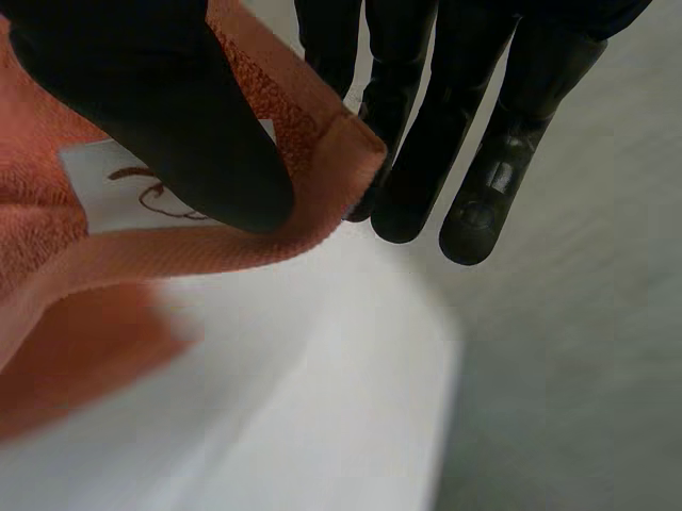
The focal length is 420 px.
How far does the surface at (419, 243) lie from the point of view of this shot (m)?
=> 0.665m
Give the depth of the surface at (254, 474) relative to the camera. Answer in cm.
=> 28.6cm
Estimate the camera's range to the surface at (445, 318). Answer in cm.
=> 63.4cm
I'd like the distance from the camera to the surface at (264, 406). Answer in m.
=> 0.319m
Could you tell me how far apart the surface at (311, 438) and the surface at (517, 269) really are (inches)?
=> 16.6in
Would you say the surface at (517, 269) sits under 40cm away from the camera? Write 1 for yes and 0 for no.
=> 0
